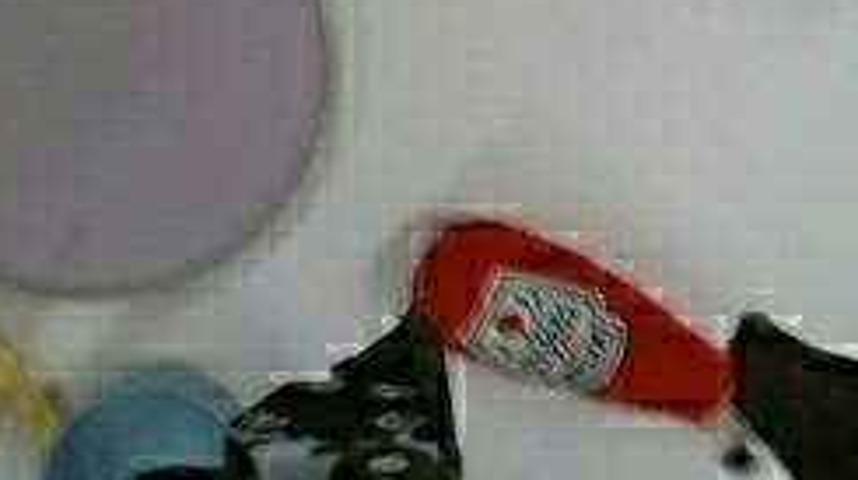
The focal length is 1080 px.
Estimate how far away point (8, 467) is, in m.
0.568
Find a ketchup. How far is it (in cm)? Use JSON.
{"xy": [572, 338], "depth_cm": 55.8}
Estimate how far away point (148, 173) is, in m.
0.557
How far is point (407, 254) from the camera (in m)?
0.564
